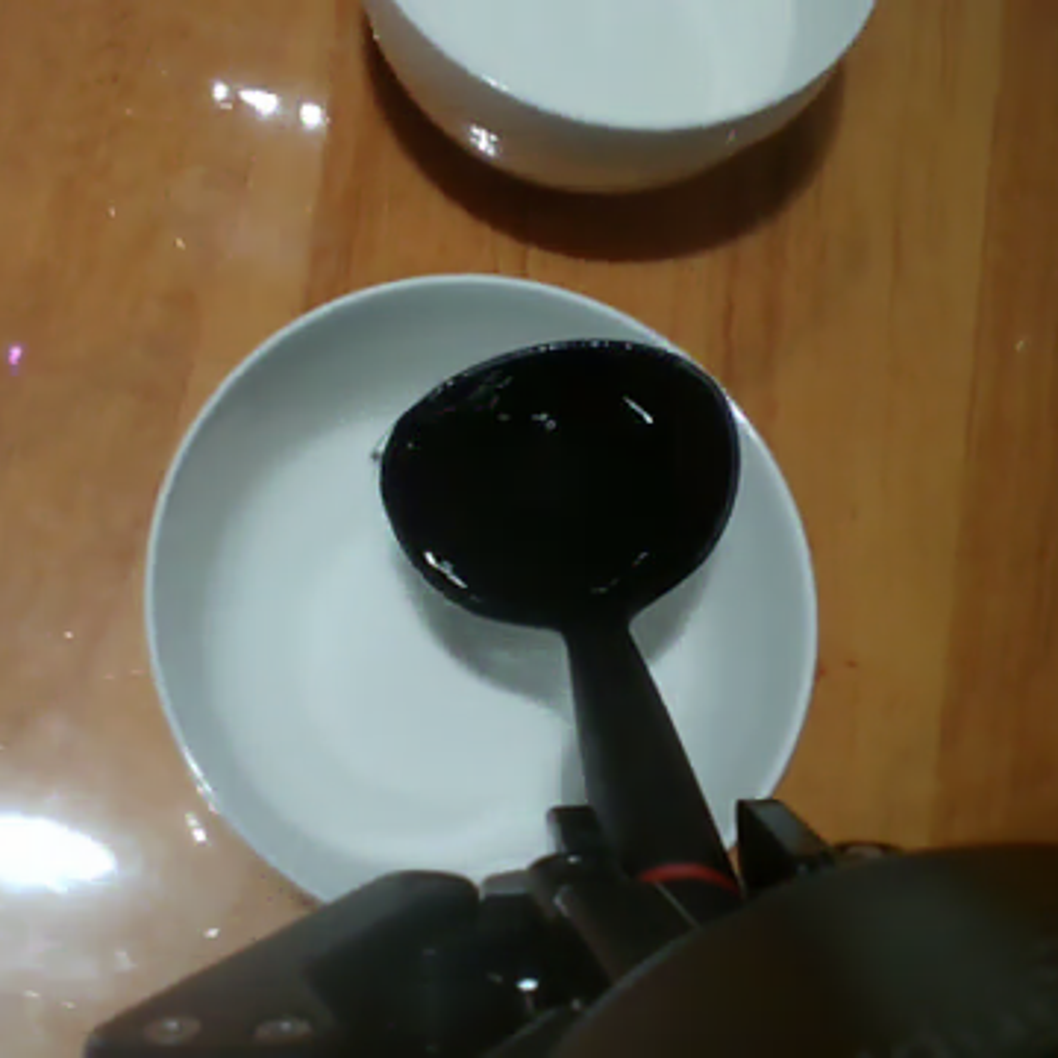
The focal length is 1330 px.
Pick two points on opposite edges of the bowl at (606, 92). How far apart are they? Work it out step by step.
Real size: about 12.9 cm
Edge pixels: (412, 95), (815, 95)
Size in pixels = 815 - 412 = 403 px
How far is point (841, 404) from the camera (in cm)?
48.2
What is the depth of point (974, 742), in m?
0.450
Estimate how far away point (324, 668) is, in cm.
40.9
